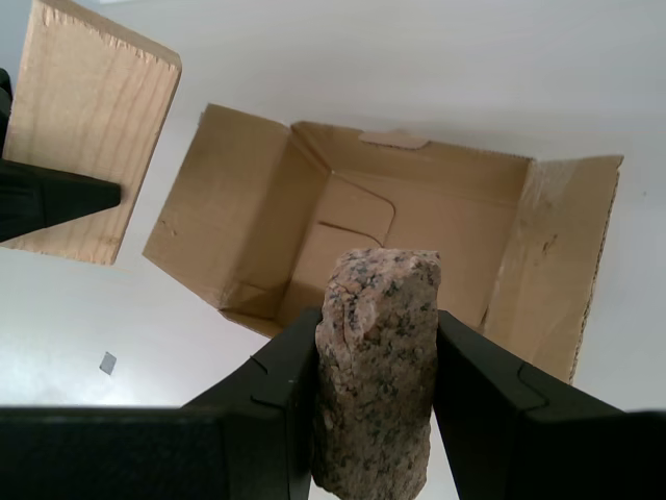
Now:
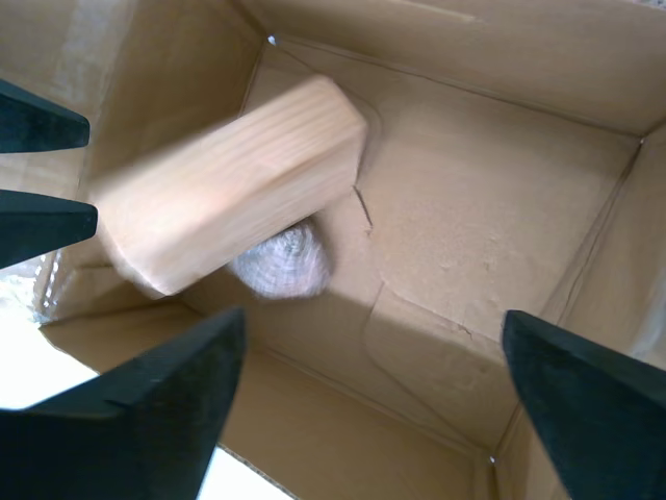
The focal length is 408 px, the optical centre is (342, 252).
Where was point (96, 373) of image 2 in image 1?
[250, 329]
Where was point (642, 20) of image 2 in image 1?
[484, 155]
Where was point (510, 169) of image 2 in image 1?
[464, 227]
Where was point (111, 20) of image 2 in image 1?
[269, 166]
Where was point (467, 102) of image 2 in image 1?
[438, 196]
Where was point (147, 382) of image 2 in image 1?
on the gripper
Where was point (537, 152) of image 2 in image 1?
[477, 218]
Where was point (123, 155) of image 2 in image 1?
[264, 226]
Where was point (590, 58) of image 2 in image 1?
[479, 170]
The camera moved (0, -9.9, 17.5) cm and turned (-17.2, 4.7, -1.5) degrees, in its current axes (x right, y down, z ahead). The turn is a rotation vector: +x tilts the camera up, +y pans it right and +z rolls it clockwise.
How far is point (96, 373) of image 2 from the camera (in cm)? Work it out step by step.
Match in image 1: (250, 329)
Lens distortion: small
Corrected for the turn = (250, 329) rotated by (17.2, -4.7, 1.5) degrees = (215, 203)
Parallax in y = 203 - 373 = -170 px
Pixels from centre = 203 - 252 = -49 px
Depth = (focal length * move down - pixels from centre * move ahead) / parallax = (408 * (-9.9) - (-49) * 17.5) / (-170) = (-4039.2 - (-857.5)) / (-170) = -3181.7 / (-170) = 18.7 cm
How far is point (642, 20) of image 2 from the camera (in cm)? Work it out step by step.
Match in image 1: (484, 155)
Lens distortion: small
Corrected for the turn = (484, 155) rotated by (17.2, -4.7, 1.5) degrees = (467, 20)
Parallax in x = 467 - 642 = -175 px
Pixels from centre = 467 - 342 = 125 px
Depth = (focal length * move right - pixels from centre * move ahead) / parallax = (408 * 0 - 125 * 17.5) / (-175) = (0 - 2187.5) / (-175) = -2187.5 / (-175) = 12.5 cm
